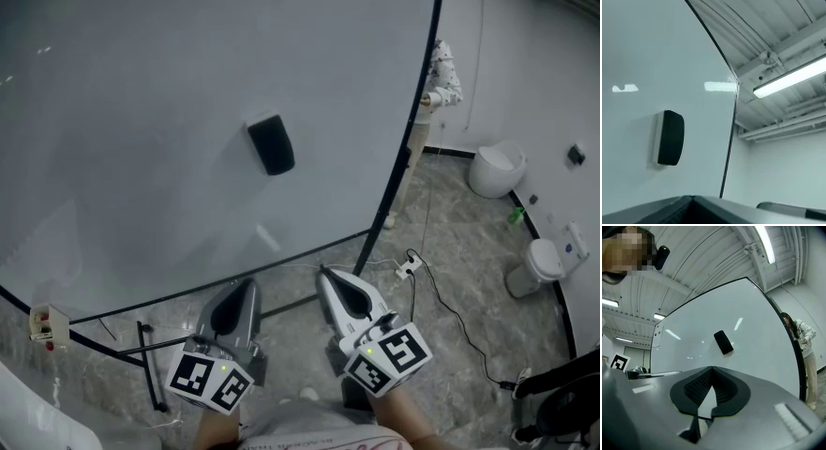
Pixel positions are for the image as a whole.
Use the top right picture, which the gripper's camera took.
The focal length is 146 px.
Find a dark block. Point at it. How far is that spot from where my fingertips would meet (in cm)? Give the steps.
Where the fingertips would meet: pixel (705, 193), depth ≈ 11.0 cm
Dark block: pixel (670, 136), depth ≈ 29.7 cm
Ahead = object depth - fingertip depth = 29.7 - 11.0 = 18.7 cm
Right of the fingertips ≈ -5.8 cm
Down from the fingertips ≈ -3.1 cm
Total distance = √(ahead² + right² + down²) = √(18.7² + (-5.8)² + (-3.1)²) = 19.8 cm
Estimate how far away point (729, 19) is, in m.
1.421
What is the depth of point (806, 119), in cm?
200.1
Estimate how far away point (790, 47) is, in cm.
131.4
